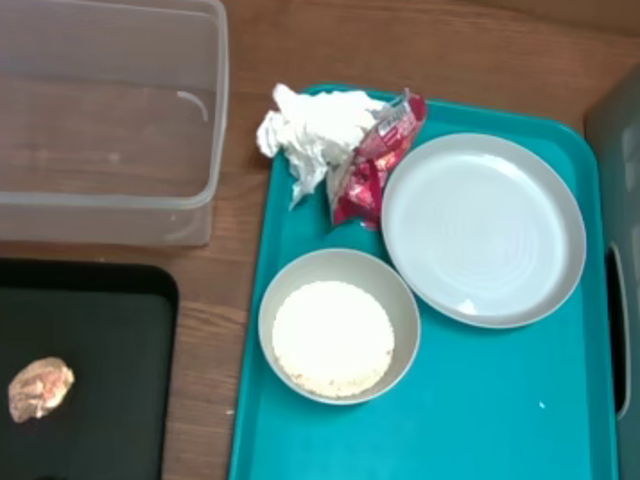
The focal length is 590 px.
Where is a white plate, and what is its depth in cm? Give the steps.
Position in the image: (483, 224)
Opposite edges: (382, 231), (583, 231)
Apparent size = 583 - 382 = 201 px
True size ≈ 18.6 cm
Depth = focal length × true size / apparent size = 590 × 18.6 / 201 = 54.6 cm
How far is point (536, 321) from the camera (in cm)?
50.7
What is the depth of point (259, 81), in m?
0.550
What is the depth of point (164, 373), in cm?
44.9
